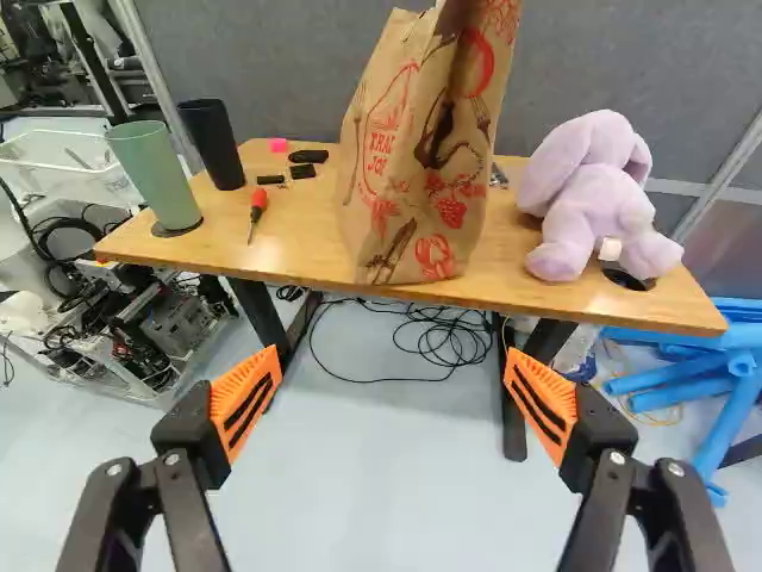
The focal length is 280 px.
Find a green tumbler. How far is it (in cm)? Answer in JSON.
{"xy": [156, 173], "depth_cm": 47.2}
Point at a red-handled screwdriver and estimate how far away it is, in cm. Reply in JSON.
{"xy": [258, 205], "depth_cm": 58.4}
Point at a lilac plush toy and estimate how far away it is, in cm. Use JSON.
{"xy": [595, 196], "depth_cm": 42.7}
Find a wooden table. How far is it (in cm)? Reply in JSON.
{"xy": [298, 266], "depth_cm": 48.0}
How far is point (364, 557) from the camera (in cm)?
73.8
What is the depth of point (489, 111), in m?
0.278
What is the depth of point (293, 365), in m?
1.131
